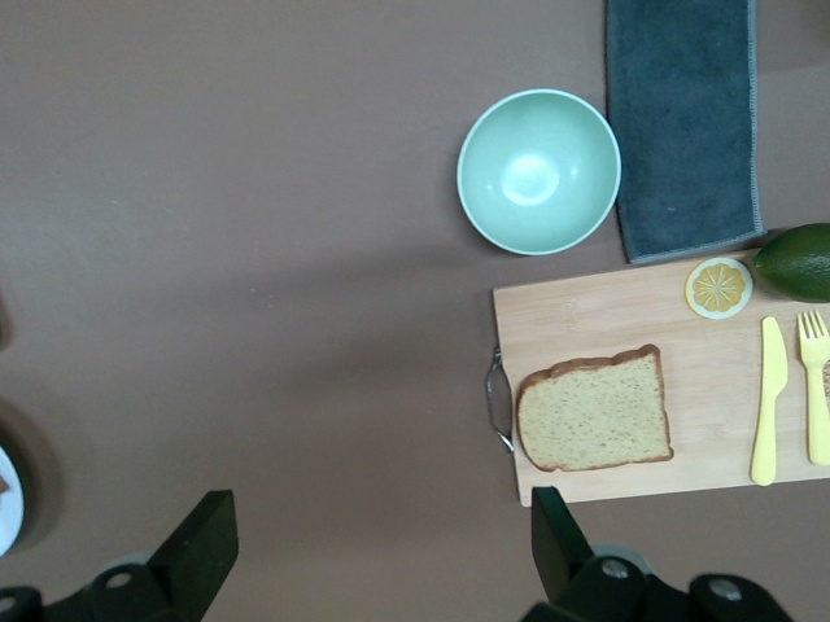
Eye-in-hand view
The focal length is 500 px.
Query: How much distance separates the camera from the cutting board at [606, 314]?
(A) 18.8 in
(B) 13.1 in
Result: (A) 18.8 in
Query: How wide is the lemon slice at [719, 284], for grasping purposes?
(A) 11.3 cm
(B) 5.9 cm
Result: (B) 5.9 cm
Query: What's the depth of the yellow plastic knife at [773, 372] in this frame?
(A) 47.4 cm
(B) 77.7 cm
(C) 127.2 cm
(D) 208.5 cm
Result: (A) 47.4 cm
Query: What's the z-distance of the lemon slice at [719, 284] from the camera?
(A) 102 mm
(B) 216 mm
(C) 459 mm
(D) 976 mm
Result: (C) 459 mm
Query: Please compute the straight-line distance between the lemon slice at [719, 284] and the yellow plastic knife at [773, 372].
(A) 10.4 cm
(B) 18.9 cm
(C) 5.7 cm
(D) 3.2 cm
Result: (A) 10.4 cm
